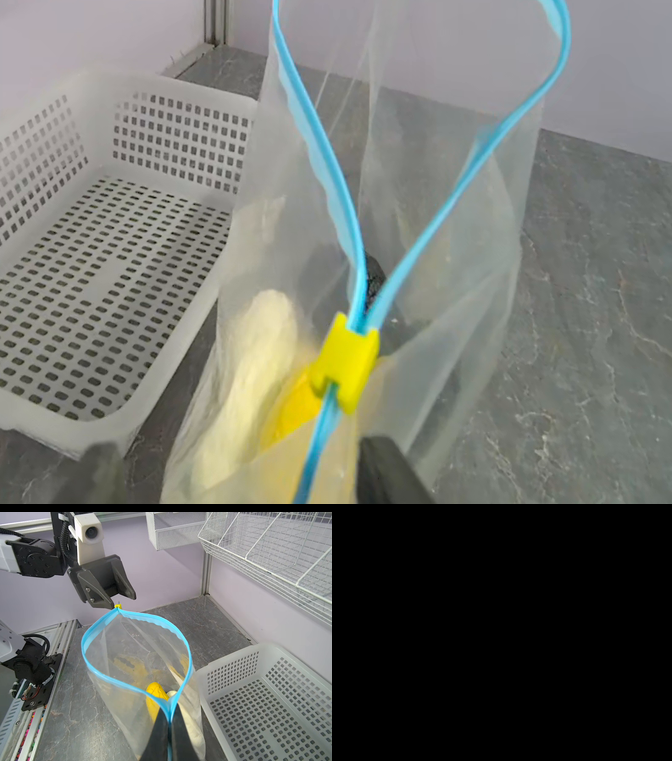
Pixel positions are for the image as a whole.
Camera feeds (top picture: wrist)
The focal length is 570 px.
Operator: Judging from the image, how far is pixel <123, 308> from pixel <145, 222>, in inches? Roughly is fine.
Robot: Approx. 4 in.
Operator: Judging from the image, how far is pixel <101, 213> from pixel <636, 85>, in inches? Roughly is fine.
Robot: Approx. 27 in.
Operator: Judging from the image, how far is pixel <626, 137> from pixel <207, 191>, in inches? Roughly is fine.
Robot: Approx. 23 in.
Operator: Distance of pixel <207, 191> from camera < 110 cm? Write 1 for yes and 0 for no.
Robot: 1
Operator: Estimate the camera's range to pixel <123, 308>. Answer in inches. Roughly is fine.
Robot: Approx. 19 in.
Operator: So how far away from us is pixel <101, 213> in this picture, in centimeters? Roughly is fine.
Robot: Approx. 54 cm.
